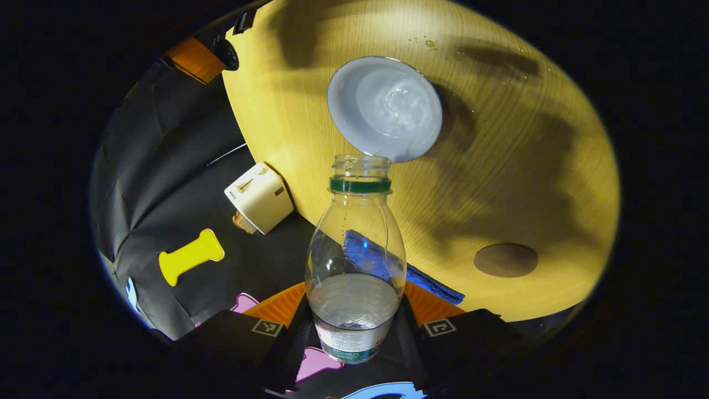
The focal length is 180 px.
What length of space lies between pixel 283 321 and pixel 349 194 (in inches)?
3.21

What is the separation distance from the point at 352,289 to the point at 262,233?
0.49 meters

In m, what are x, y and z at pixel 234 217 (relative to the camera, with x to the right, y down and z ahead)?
(-0.363, 0.052, 0.442)

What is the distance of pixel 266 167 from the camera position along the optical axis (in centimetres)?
46.3

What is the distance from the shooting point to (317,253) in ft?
0.27

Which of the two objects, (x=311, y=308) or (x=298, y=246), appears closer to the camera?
(x=311, y=308)

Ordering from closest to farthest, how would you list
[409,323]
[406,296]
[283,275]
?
1. [409,323]
2. [406,296]
3. [283,275]

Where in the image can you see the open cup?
[384,108]

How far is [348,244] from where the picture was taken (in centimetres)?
7.9

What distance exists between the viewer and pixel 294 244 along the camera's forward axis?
51.3 cm

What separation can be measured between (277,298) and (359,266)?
6.2 centimetres

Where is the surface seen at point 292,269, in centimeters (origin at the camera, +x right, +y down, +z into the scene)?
(-18.5, 22.4, 46.8)

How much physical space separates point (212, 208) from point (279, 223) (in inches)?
9.27

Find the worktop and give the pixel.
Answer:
(499, 183)

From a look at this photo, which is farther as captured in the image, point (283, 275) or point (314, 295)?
point (283, 275)

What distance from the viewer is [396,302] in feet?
0.27

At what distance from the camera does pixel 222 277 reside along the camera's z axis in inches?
13.97

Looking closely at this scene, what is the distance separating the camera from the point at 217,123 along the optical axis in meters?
0.49

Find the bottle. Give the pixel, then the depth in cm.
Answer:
[354,260], 7.7 cm

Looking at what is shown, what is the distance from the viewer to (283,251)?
1.594 ft
